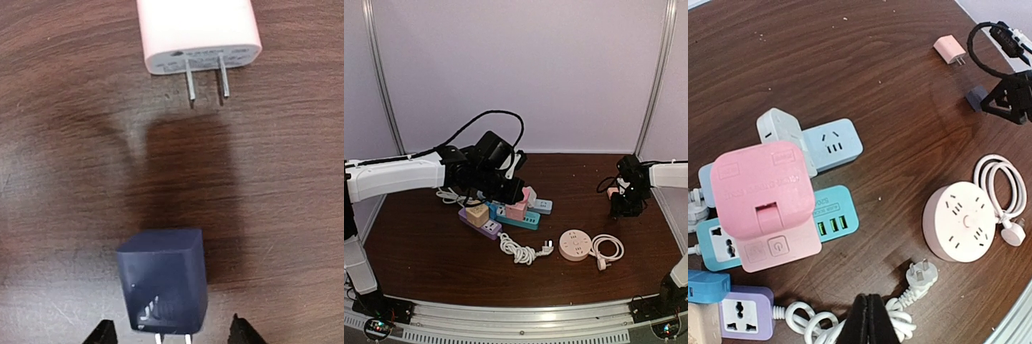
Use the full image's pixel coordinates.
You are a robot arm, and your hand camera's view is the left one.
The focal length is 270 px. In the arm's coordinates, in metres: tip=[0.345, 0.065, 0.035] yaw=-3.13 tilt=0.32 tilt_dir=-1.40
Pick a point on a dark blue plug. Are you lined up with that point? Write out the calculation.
Dark blue plug: pixel (163, 278)
Where the gripper would land: (173, 333)
Error right in the picture ≈ -0.003 m
Error up in the picture ≈ 0.026 m
Picture right, in the arm's axes = (cos(yaw), sin(yaw)) = (cos(-3.13), sin(-3.13)) = (-1.000, -0.012)
Picture up, in the arm's axes = (-sin(yaw), cos(yaw)) = (0.012, -1.000)
Move = error right × picture right + error up × picture up = -0.003 × (-1.000, -0.012) + 0.026 × (0.012, -1.000) = (0.003, -0.026) m
New position = tip + move = (0.345, 0.065) + (0.003, -0.026) = (0.348, 0.039) m
Length of the move = √(0.003² + (-0.026)²) = 0.026 m
Lined up (within 0.02 m)? 0.026 ≥ 0.02, so no
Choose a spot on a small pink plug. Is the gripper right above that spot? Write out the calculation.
Small pink plug: pixel (198, 32)
Where the gripper would land: (173, 333)
Error right in the picture ≈ 0.011 m
Error up in the picture ≈ 0.106 m
Picture right, in the arm's axes = (cos(yaw), sin(yaw)) = (cos(-3.13), sin(-3.13)) = (-1.000, -0.012)
Picture up, in the arm's axes = (-sin(yaw), cos(yaw)) = (0.012, -1.000)
Move = error right × picture right + error up × picture up = 0.011 × (-1.000, -0.012) + 0.106 × (0.012, -1.000) = (-0.010, -0.106) m
New position = tip + move = (0.345, 0.065) + (-0.010, -0.106) = (0.335, -0.041) m
Length of the move = √((-0.010)² + (-0.106)²) = 0.106 m
Lined up (within 0.02 m)? 0.106 ≥ 0.02, so no
